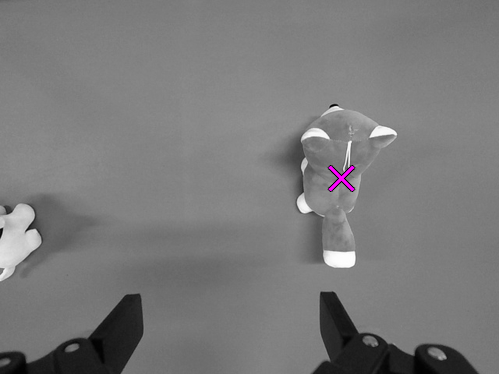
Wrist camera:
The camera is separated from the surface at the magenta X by 47.9 cm.
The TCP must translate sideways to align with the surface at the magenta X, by 15.6 cm to the right.
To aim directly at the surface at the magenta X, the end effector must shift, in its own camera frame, up.
